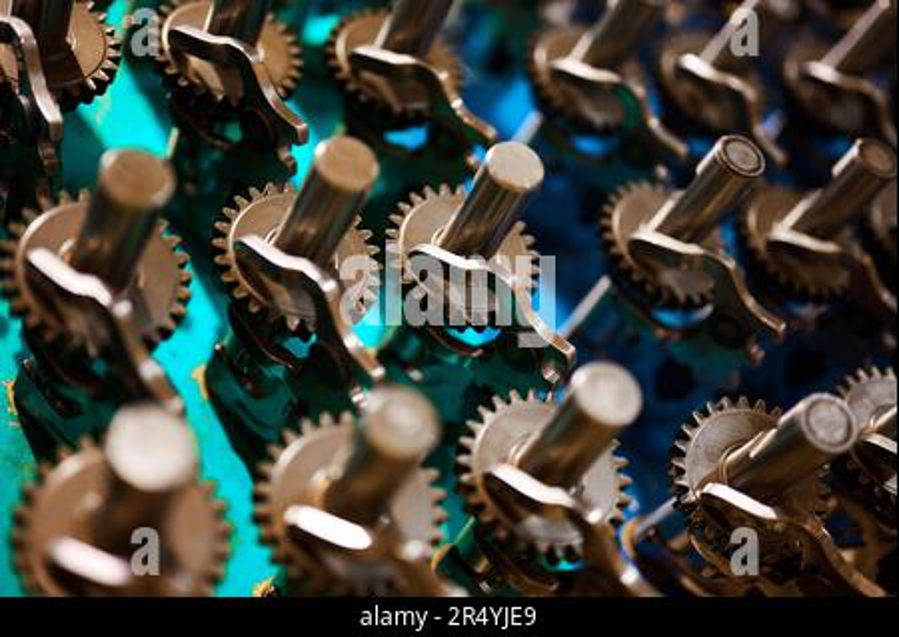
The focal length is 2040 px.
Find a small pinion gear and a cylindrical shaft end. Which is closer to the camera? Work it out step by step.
Small pinion gear: at (502, 448), depth ≈ 34.5 cm
Cylindrical shaft end: at (122, 216), depth ≈ 31.0 cm
Comparison: 31.0 < 34.5
Closer: cylindrical shaft end
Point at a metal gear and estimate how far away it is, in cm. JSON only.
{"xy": [68, 520], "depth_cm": 29.6}
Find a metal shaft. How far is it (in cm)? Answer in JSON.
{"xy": [142, 472], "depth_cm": 28.3}
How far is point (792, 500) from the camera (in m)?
0.36
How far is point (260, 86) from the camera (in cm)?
36.7
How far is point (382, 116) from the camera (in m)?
0.40
